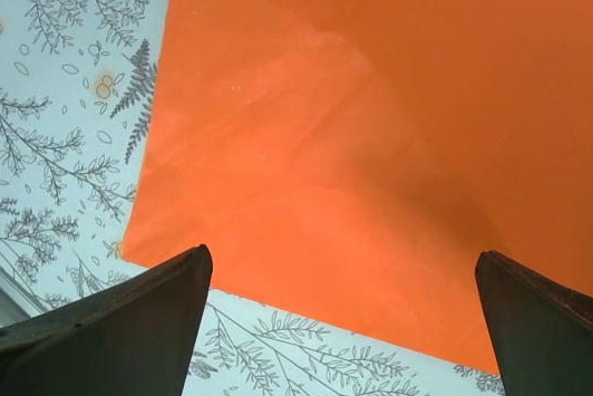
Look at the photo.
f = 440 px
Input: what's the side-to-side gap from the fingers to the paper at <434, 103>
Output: right 4.7 centimetres
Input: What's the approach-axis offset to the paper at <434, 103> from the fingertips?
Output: ~10.6 centimetres
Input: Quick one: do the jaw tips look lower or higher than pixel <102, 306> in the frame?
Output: higher
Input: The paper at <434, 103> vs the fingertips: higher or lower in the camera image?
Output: higher
